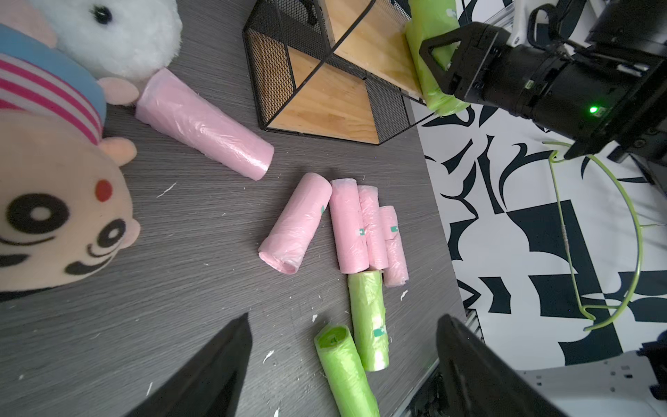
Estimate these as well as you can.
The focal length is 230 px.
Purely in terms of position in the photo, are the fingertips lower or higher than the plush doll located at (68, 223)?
Lower.

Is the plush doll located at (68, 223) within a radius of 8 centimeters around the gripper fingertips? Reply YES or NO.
NO.

